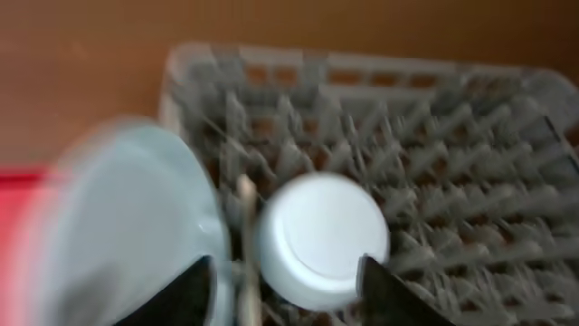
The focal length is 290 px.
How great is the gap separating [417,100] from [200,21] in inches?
11.83

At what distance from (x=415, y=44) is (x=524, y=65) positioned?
0.187 meters

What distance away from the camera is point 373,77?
0.354 m

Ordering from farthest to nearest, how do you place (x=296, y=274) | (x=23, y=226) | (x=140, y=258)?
(x=23, y=226) > (x=296, y=274) > (x=140, y=258)

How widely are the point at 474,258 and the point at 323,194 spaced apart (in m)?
0.190

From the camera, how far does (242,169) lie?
32.6 centimetres

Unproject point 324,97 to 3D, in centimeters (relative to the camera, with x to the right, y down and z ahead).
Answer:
(4.5, -7.8, 35.3)

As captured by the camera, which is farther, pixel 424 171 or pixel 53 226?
pixel 424 171

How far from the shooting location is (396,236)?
322 millimetres

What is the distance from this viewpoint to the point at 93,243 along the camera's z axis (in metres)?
0.143

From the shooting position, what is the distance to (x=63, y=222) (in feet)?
0.402

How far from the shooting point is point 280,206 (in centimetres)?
24.3

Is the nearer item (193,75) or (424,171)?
(193,75)

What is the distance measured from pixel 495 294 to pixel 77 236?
1.194 ft

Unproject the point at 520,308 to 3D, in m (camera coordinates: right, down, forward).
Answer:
(0.236, 0.147, 0.293)

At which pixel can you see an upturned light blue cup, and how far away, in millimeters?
(321, 240), 229 millimeters

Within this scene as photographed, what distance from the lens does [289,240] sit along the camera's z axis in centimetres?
22.7

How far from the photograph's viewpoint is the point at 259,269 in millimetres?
261
